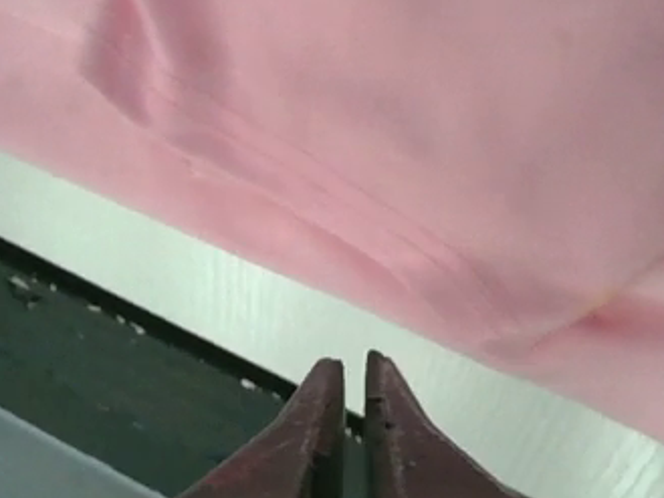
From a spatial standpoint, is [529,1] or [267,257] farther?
[267,257]

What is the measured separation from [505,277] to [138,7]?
5.17 inches

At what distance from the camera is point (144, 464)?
40.8cm

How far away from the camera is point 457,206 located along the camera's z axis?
0.746 ft

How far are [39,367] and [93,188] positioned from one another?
0.455 ft

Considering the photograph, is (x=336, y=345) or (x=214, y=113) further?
(x=336, y=345)

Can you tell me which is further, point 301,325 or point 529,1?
point 301,325

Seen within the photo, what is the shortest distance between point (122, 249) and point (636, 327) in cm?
19.8

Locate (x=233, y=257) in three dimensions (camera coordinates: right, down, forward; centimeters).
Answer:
(-3.6, 0.3, 29.0)

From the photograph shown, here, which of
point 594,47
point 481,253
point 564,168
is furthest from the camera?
point 481,253

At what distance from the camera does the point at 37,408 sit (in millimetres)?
425

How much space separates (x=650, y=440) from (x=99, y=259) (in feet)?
0.73

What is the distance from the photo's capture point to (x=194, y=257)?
0.987 feet

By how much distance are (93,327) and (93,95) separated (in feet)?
0.40

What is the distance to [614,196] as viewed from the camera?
0.20 meters

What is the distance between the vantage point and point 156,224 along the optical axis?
0.984ft

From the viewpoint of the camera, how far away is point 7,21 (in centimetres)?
27.2

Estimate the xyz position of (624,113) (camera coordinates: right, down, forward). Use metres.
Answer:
(0.071, -0.033, 0.188)

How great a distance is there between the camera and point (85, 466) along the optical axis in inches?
17.38

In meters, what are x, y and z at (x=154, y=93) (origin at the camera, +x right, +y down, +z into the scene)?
(-0.053, -0.046, 0.240)

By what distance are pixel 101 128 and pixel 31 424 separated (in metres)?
0.23

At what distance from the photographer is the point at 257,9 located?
0.22 m

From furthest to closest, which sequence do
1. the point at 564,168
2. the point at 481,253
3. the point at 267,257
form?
1. the point at 267,257
2. the point at 481,253
3. the point at 564,168
